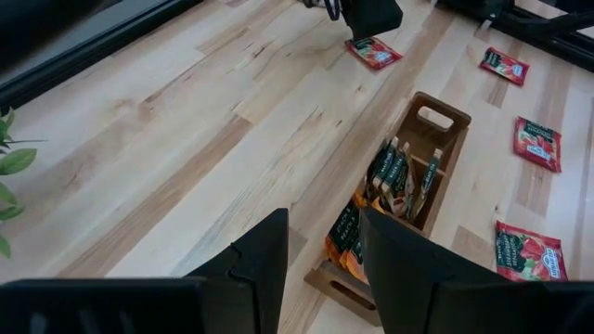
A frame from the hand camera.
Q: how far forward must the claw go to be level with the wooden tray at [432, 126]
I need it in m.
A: 0.268 m
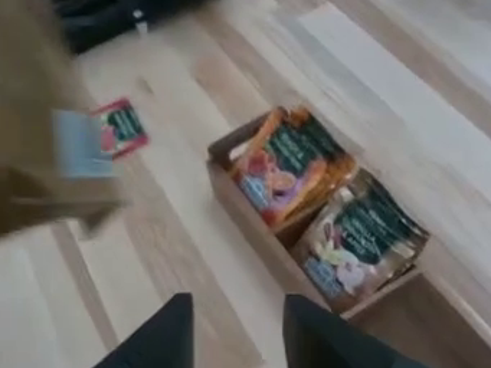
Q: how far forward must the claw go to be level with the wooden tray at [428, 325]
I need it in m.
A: 0.183 m
